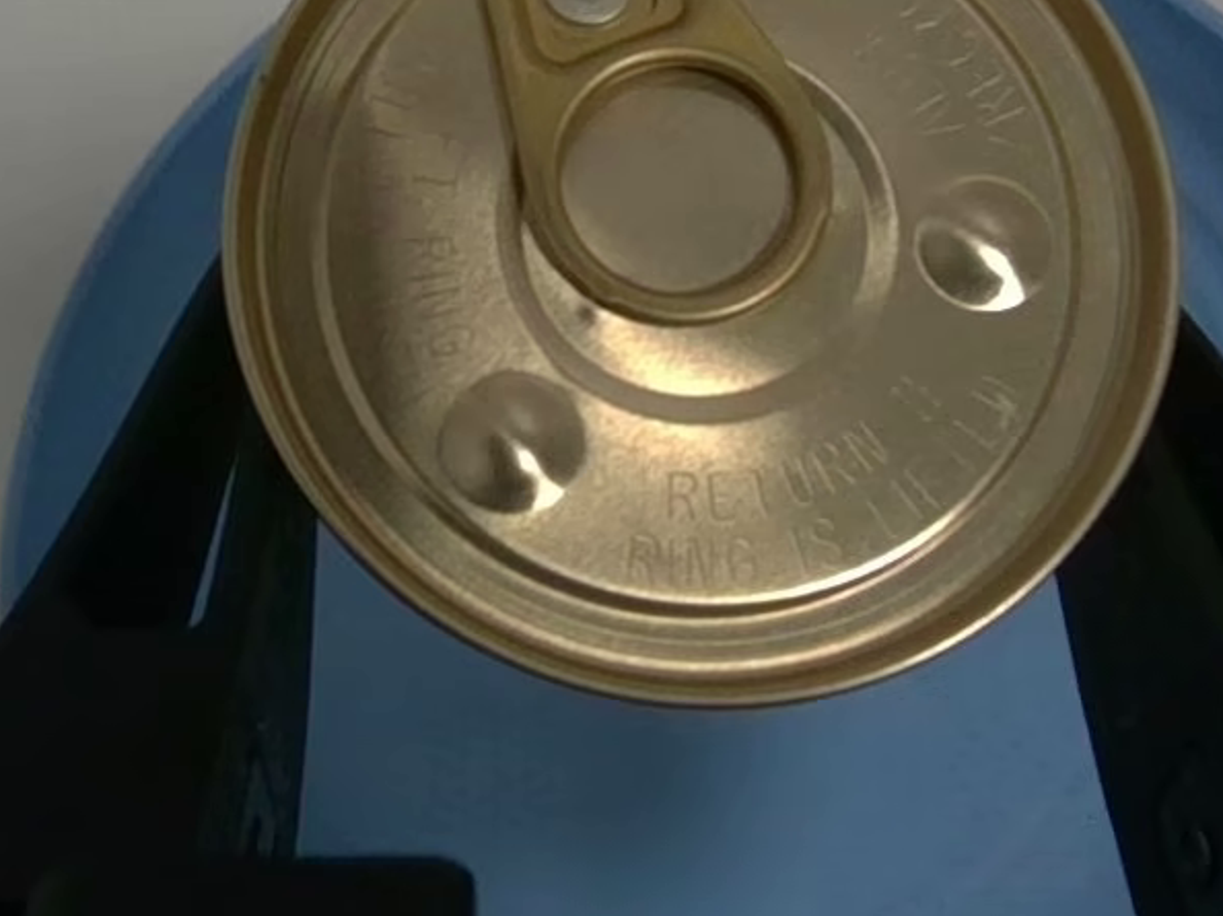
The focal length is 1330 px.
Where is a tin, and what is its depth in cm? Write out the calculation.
Position in the image: (705, 200)
Endpoints: (225, 248), (1174, 248)
Size in pixels = 1174 - 225 = 949 px
True size: about 6.8 cm
Depth = focal length * true size / size in pixels = 1330 * 6.8 / 949 = 9.5 cm
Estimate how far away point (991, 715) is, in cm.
18.8
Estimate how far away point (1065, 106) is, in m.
0.098
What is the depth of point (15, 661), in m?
0.081
